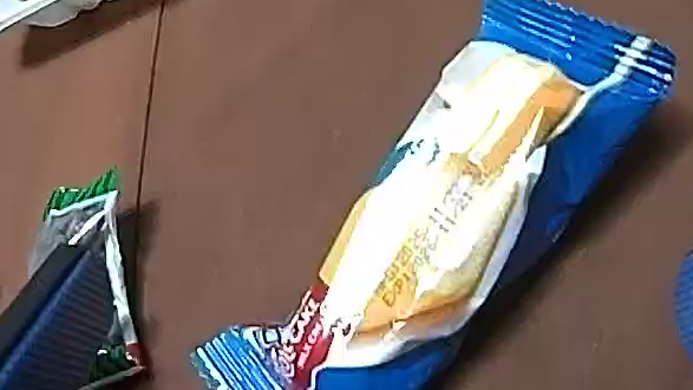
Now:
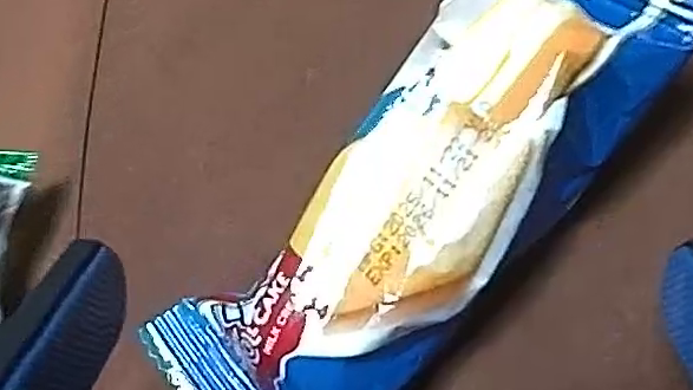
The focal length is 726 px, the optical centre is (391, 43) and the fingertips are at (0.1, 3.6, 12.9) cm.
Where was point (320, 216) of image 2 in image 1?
[344, 251]
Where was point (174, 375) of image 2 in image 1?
out of view
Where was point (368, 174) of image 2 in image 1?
[383, 214]
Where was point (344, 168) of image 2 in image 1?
[363, 210]
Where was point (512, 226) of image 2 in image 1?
[503, 255]
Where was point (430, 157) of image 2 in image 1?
[434, 199]
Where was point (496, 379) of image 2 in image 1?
[496, 388]
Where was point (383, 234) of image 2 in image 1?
[395, 264]
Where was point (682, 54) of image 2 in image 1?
[647, 105]
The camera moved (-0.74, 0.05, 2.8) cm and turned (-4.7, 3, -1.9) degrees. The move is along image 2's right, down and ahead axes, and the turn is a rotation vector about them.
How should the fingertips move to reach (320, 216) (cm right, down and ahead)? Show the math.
In image 1: (344, 251)
Lens distortion: too large to triangulate
Estimated depth: about 13.7 cm
Right of the camera = (x - centre x) * depth / focal length = (320 - 391) * 13.7 / 726 = -1.3 cm
Down from the camera = (y - centre y) * depth / focal length = (216 - 43) * 13.7 / 726 = 3.3 cm
From the fingertips = (right, down, depth) - fingertips = (-1.3, 3.3, 13.7) - (0.1, 3.6, 12.9) = (-1.4, -0.3, 0.8) cm
Between the fingers? maybe
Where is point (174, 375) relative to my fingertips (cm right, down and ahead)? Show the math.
In image 1: out of view, so can't triangulate
Estimated depth: about 14.1 cm
Right of the camera: about -4.7 cm
Down from the camera: about 7.2 cm
From the fingertips = (right, down, depth) - fingertips = (-4.7, 7.2, 14.1) - (0.1, 3.6, 12.9) = (-4.8, 3.6, 1.2) cm
Between the fingers? no
